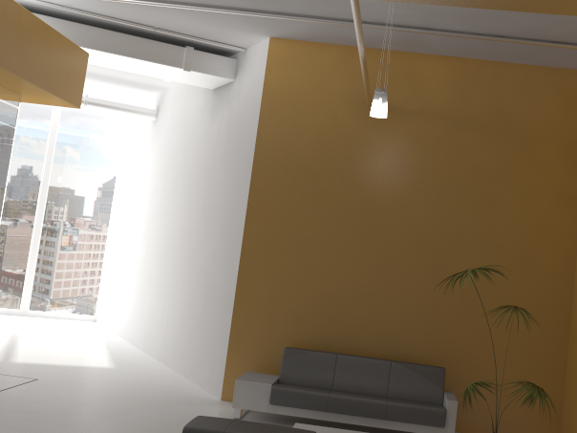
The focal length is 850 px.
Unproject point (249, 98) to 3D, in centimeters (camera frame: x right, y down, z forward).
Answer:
(-50, -153, 1098)

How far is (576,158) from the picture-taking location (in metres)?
10.1

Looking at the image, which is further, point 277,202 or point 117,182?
point 117,182

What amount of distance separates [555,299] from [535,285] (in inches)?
11.3

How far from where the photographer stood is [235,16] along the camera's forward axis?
9880 millimetres

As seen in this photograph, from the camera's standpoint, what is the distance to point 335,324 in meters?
10.3

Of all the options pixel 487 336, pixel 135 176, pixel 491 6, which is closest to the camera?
pixel 491 6

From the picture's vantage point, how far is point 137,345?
47.5 feet

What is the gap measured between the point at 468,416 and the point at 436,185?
2.75m

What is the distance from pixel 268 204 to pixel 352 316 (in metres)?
1.71

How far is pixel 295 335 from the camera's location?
10.3 meters

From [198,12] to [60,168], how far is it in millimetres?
8499

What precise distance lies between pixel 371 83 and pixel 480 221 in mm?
2167

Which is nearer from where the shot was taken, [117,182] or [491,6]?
[491,6]

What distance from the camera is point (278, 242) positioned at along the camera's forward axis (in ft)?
34.2

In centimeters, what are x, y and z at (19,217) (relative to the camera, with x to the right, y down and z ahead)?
(-532, 0, 1725)

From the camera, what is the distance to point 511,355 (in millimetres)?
10010

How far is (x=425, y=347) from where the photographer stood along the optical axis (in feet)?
33.3

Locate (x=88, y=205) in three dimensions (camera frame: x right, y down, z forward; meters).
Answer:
(-4.10, -0.25, 17.76)

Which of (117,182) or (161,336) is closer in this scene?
(161,336)

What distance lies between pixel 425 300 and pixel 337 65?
10.1ft

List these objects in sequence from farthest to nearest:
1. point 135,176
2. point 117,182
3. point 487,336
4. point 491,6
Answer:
point 117,182 → point 135,176 → point 487,336 → point 491,6

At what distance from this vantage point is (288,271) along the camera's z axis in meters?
10.4
